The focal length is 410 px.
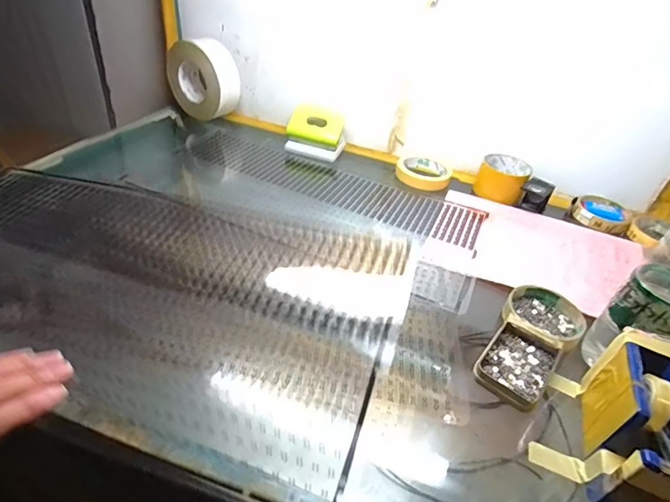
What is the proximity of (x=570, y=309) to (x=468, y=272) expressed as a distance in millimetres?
117

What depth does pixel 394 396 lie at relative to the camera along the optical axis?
0.365 m

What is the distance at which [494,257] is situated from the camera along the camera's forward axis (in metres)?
0.537

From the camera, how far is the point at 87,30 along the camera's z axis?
0.793 metres

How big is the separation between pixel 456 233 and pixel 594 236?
8.77 inches

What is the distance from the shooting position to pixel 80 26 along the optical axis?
0.779m

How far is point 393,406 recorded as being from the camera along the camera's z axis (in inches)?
14.07

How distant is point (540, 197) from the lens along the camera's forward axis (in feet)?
2.057

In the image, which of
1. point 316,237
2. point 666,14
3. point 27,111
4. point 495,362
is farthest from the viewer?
point 27,111

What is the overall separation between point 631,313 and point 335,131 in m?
0.492

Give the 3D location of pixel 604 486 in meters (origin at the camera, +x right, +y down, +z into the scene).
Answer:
(0.195, 0.171, 0.296)

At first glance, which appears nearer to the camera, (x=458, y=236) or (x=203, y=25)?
(x=458, y=236)

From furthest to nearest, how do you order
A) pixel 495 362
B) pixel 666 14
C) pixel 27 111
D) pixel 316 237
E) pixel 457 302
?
pixel 27 111 > pixel 666 14 > pixel 316 237 > pixel 457 302 > pixel 495 362

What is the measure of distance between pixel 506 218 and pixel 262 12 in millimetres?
581

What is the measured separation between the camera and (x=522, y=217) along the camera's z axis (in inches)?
24.93

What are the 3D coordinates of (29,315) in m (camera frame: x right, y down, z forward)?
(-0.421, 0.089, 0.566)

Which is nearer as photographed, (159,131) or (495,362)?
(495,362)

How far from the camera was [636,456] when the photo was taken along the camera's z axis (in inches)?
10.77

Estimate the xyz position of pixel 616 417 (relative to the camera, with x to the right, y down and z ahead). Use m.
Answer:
(0.214, 0.127, 0.311)

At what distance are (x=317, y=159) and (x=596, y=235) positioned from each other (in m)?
0.455

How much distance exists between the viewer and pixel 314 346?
1.317 feet

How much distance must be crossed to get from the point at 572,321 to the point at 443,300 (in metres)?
0.140

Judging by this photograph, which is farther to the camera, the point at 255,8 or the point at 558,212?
the point at 255,8
